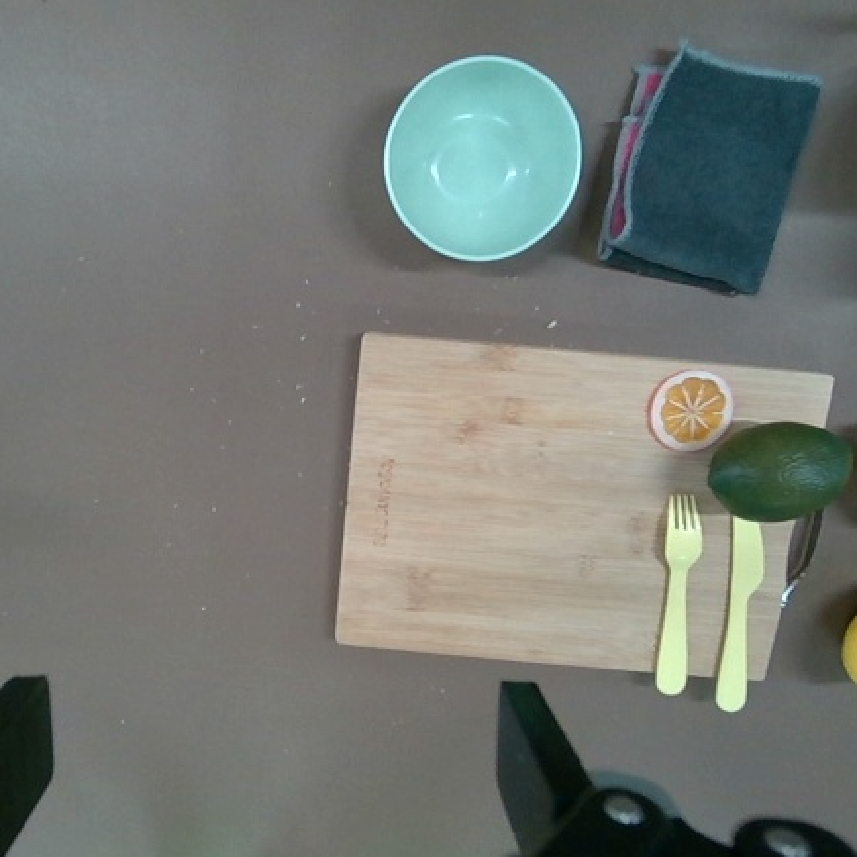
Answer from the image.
(1) Is the cutting board @ column 512, row 479 less than 20 cm from where the fingers end? Yes or no?
Solution: No.
